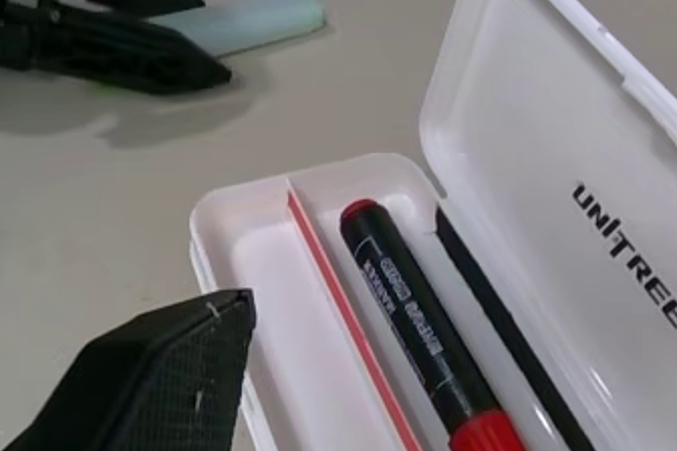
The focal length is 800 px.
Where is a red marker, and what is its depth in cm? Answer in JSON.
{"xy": [482, 435], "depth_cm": 22.3}
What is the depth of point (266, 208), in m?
0.290
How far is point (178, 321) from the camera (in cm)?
8.2
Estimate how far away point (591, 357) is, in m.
0.245
